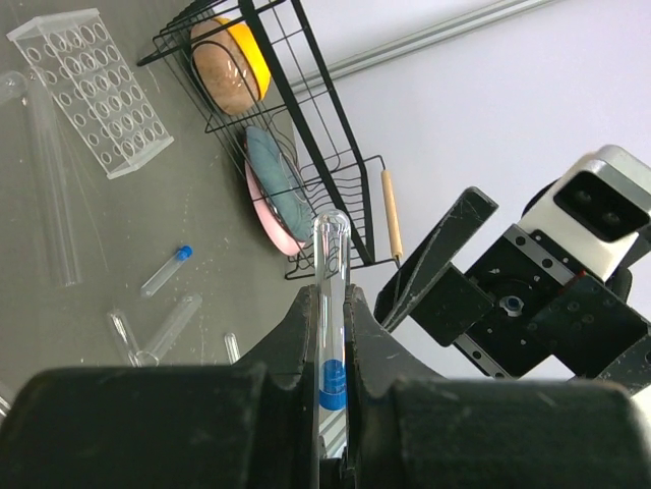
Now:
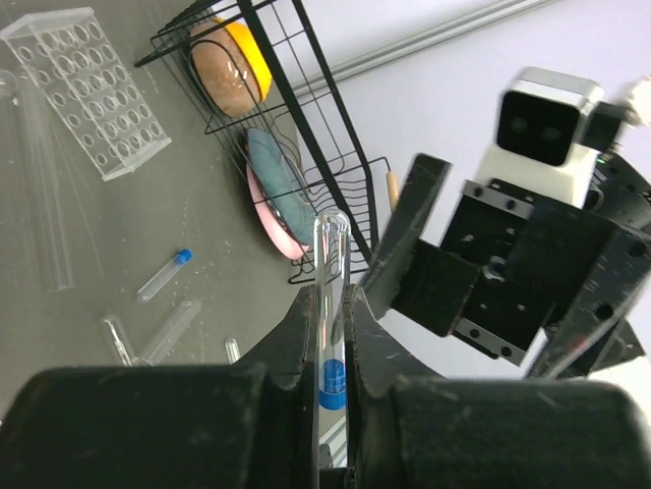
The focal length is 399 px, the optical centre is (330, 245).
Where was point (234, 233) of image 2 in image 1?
[233, 230]
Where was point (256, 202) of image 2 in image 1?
[255, 199]
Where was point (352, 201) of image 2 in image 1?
[348, 198]
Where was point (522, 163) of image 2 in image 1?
moved
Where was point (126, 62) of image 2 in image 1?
[129, 62]
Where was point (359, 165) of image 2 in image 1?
[354, 163]
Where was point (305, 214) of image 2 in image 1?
[302, 211]
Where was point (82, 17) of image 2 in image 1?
[88, 18]
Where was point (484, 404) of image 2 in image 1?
on the gripper
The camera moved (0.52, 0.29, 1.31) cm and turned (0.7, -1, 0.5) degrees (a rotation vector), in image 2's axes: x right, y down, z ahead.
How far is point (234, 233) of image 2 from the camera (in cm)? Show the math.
Match in image 1: (233, 230)
Lens distortion: small
Without the rotation = (233, 230) rotated by (-0.7, 1, -0.5) degrees = (240, 236)
Parallax in x = 240 - 234 = 6 px, too small to triangulate
Depth ≈ 55.4 cm
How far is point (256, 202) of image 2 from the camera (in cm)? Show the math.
Match in image 1: (255, 199)
Lens distortion: small
Without the rotation = (255, 199) rotated by (-0.7, 1, -0.5) degrees = (262, 205)
Parallax in x = 262 - 256 = 6 px, too small to triangulate
Depth ≈ 55.9 cm
